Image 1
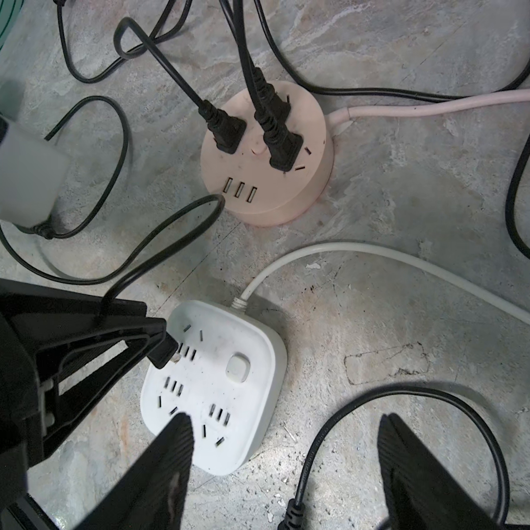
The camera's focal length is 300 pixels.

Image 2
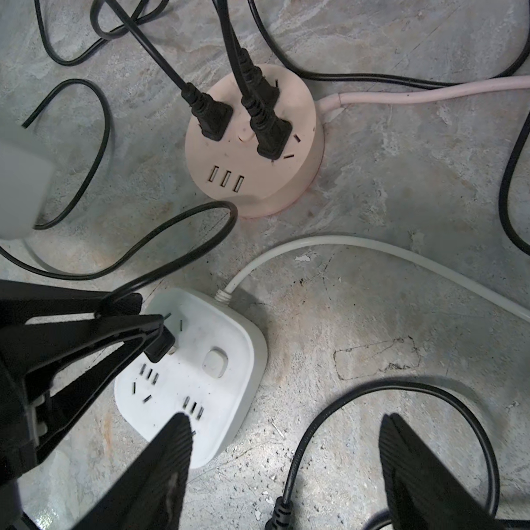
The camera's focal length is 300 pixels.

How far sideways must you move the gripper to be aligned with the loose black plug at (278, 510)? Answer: 0.2 cm left
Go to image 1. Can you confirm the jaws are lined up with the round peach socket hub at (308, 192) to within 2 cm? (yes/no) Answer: no
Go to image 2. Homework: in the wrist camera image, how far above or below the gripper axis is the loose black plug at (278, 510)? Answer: 12.4 cm down
